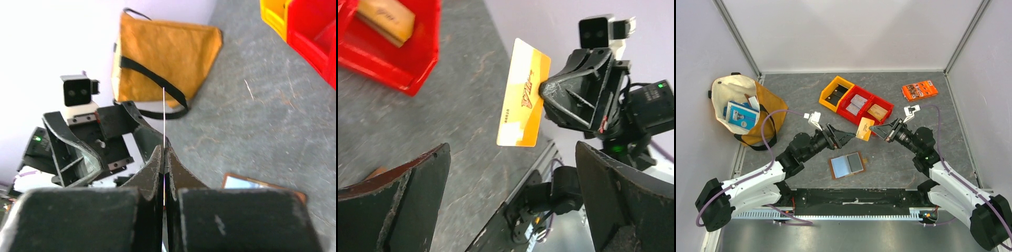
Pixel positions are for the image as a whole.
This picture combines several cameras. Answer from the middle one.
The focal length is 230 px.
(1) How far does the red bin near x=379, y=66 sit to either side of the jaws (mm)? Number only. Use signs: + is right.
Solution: -173
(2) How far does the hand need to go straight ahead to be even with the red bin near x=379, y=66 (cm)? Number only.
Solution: 16.0
